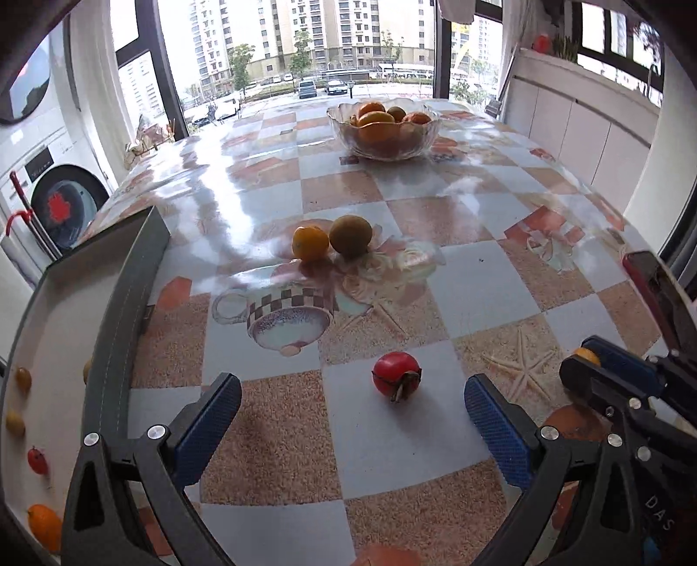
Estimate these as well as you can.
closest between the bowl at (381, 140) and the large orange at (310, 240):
the large orange
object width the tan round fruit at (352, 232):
0.025 meters
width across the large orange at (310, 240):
0.023 meters
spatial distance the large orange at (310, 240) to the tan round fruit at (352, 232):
0.025 meters
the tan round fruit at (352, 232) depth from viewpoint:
0.158 meters
